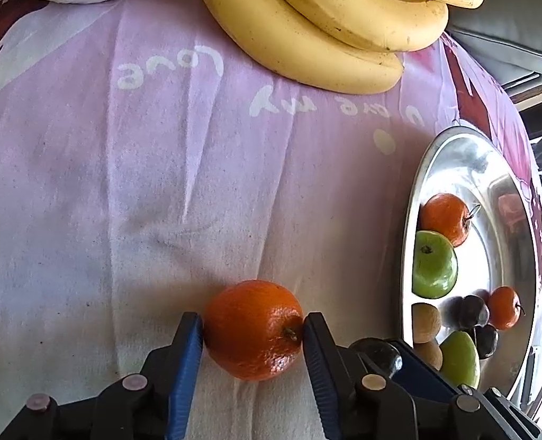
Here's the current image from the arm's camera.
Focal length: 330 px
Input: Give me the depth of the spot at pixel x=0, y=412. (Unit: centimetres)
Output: around 7.4 cm
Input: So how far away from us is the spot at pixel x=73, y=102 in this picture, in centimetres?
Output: around 11.0 cm
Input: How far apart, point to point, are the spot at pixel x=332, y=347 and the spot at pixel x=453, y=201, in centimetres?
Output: around 13.7 cm
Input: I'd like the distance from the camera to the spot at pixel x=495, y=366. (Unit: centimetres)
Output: around 21.9 cm
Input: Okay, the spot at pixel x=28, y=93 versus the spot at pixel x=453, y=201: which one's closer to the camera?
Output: the spot at pixel x=28, y=93
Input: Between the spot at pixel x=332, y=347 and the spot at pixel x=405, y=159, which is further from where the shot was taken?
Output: the spot at pixel x=405, y=159
